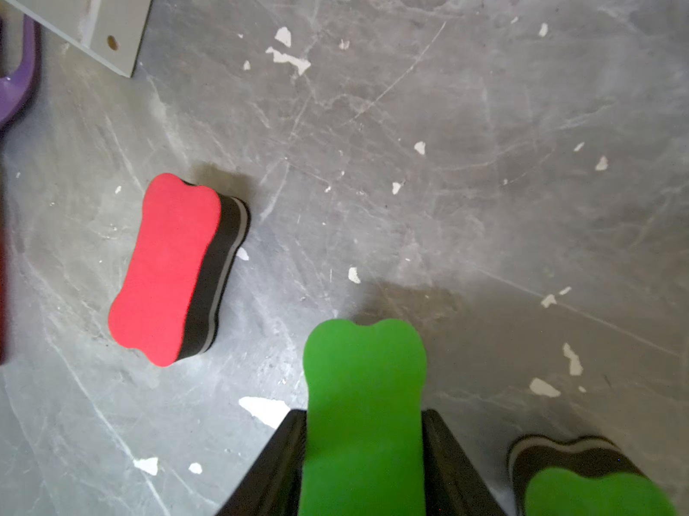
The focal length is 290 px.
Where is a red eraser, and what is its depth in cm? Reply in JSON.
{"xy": [195, 222], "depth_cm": 11.7}
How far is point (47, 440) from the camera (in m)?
0.157
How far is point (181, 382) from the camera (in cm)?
13.9
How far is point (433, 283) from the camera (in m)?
0.116
